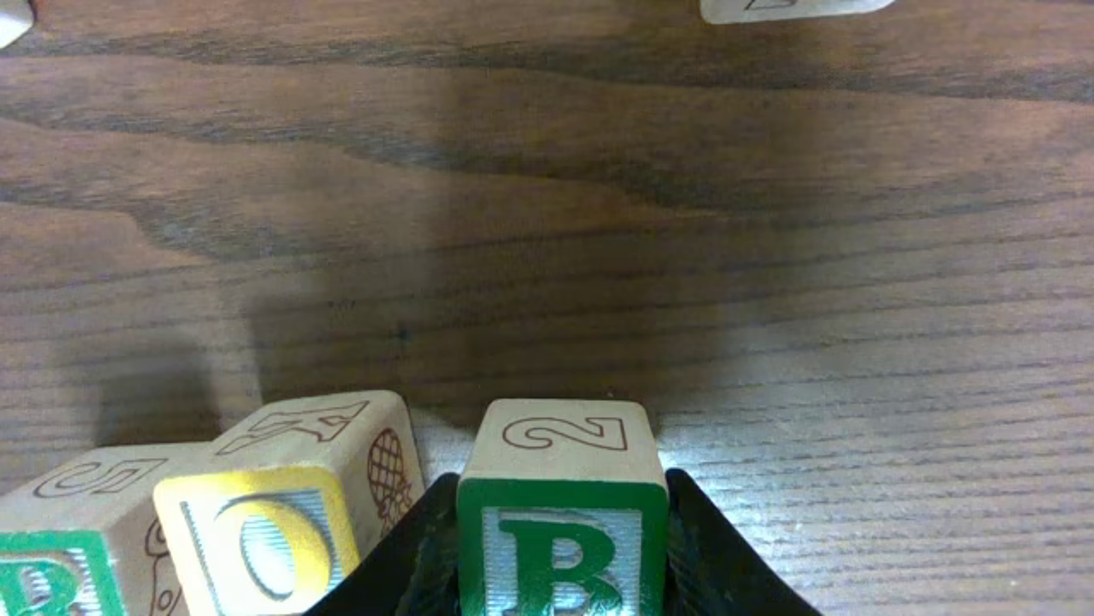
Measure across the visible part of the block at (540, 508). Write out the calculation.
True size ≈ 2.9 cm
Endpoints: (457, 508), (667, 508)
Size in pixels = 667 − 457 = 210 px
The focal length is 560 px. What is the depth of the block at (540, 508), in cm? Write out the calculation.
Depth = focal length × true size ÷ size in pixels = 560 × 2.9 ÷ 210 = 7.7 cm
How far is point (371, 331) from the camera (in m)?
0.108
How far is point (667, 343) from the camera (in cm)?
10.4
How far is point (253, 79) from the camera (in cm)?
9.8
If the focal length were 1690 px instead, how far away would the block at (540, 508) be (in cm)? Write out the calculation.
Depth = focal length × true size ÷ size in pixels = 1690 × 2.9 ÷ 210 = 23.3 cm
